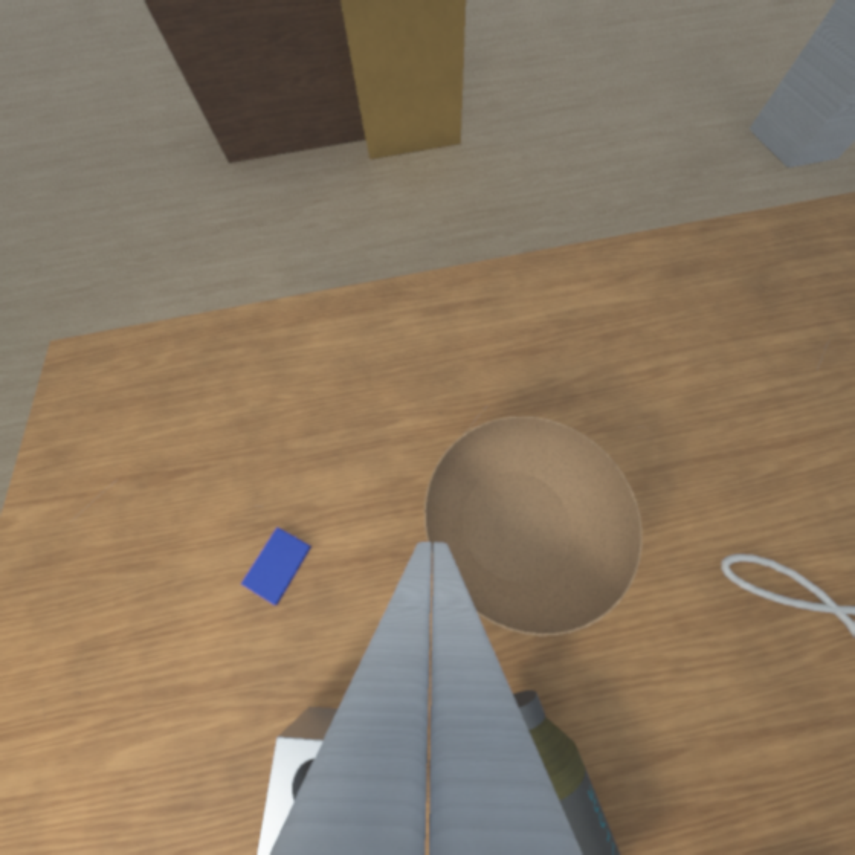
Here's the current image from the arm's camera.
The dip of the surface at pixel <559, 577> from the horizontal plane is 36°.
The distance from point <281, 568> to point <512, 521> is 21.3 centimeters.
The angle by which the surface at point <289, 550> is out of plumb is 90°.
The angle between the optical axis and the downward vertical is 23°.
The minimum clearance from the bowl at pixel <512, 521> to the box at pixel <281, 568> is 11.6 centimeters.
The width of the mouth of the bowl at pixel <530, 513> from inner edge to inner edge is 16.0 centimeters.
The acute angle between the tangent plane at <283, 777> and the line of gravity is 89°.
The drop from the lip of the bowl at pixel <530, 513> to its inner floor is 5.8 centimeters.
